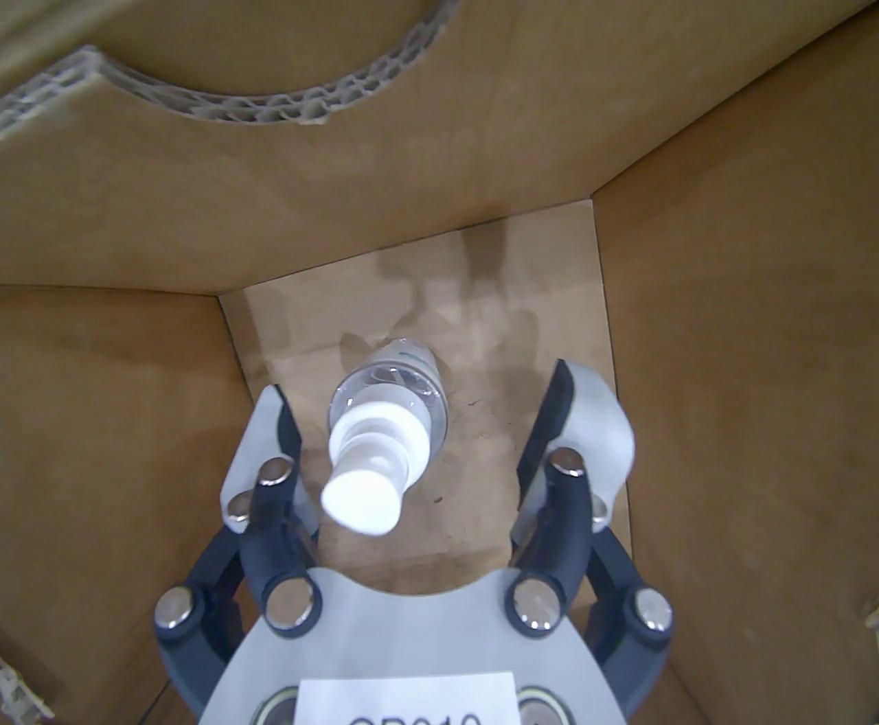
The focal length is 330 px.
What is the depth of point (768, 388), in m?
0.097
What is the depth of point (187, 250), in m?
0.113
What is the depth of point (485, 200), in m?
0.141
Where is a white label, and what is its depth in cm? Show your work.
Location: (408, 701)
Edge pixels: (297, 698), (516, 698)
Apparent span = 516 - 297 = 219 px
Actual span ≈ 3.2 cm
Distance from the camera = focal length · actual span / apparent span = 330 · 3.2 / 219 = 4.8 cm
